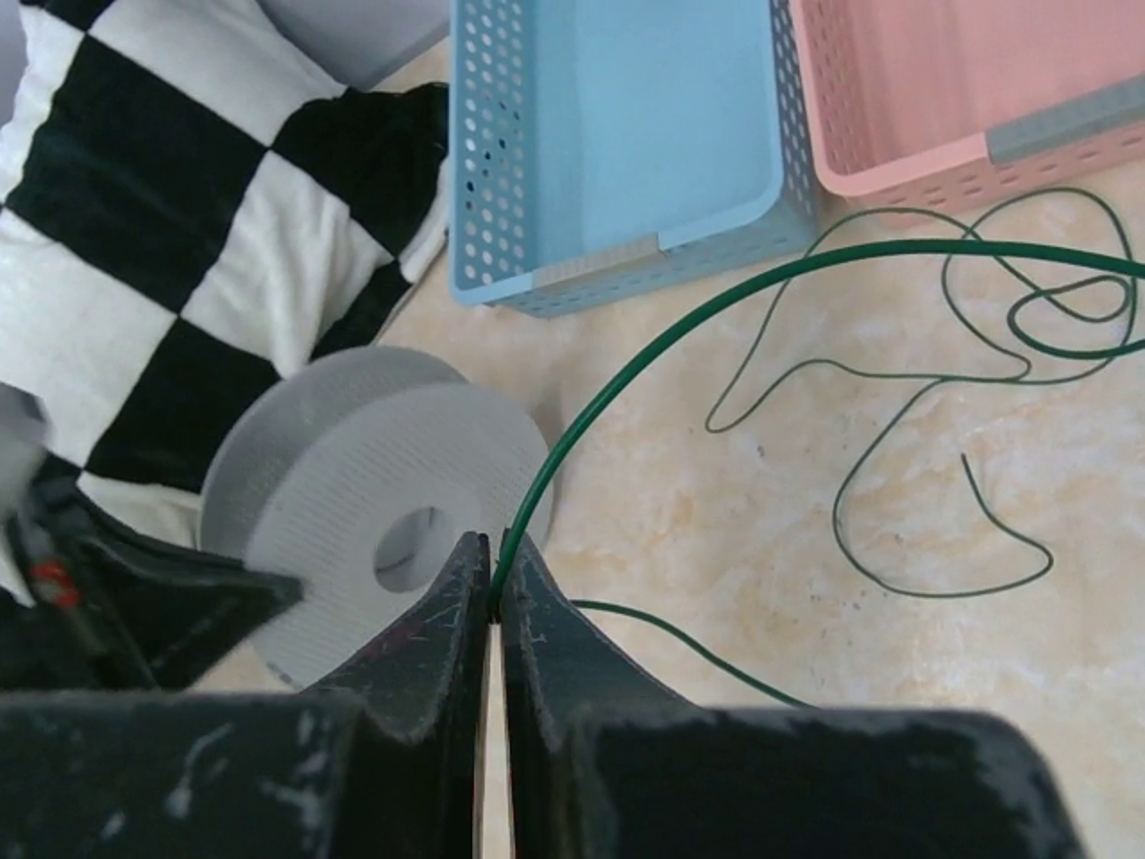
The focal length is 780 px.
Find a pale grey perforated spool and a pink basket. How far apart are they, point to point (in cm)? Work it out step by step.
Pale grey perforated spool: at (374, 442), depth ≈ 37.9 cm
Pink basket: at (979, 99), depth ≈ 38.1 cm
Offset across the image ≈ 34.5 cm
Depth offset = 38.1 - 37.9 = 0.2 cm
Straight-line distance = sqrt(offset across the image^2 + depth offset^2) = sqrt(34.5^2 + 0.2^2) = 34.5 cm
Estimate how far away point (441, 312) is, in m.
0.604
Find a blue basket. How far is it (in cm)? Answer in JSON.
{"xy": [627, 99], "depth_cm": 51.7}
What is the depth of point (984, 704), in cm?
34.6
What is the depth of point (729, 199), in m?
0.459
